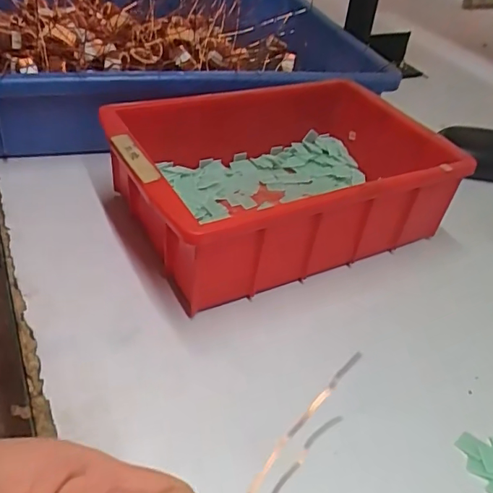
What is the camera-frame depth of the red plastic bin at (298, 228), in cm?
32.2
